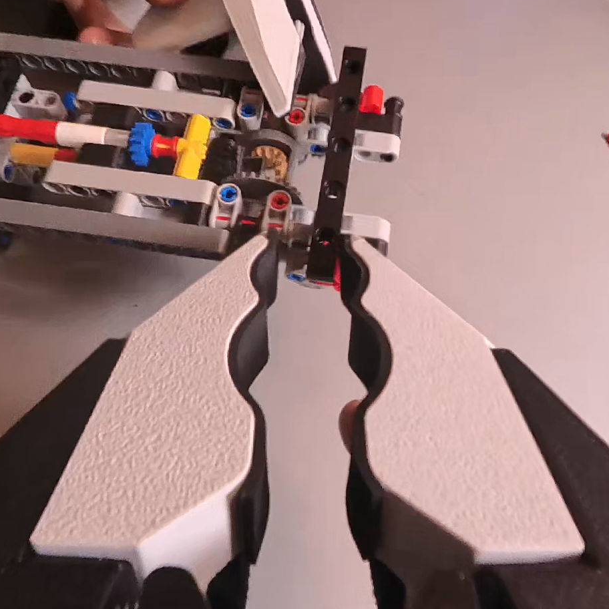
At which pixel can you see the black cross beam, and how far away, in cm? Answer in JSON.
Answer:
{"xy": [342, 133], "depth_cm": 16.7}

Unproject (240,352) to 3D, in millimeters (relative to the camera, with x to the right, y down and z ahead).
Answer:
(-11, 8, 96)

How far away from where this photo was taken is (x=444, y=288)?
0.238 metres

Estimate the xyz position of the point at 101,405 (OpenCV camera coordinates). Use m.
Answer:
(-0.031, 0.015, 0.083)

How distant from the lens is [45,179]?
16.8 cm

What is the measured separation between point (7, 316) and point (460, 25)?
31.9cm

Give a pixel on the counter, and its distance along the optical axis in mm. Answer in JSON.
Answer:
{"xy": [575, 341], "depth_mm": 235}

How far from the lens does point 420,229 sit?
0.831ft

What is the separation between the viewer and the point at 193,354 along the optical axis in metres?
0.093

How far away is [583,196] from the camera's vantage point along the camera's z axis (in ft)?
0.926

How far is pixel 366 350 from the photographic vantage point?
104mm

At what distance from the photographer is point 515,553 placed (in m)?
0.063

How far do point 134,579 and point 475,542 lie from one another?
0.040 metres

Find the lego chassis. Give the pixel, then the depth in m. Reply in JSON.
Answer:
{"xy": [6, 133], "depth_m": 0.177}

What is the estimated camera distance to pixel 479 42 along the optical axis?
33.9cm
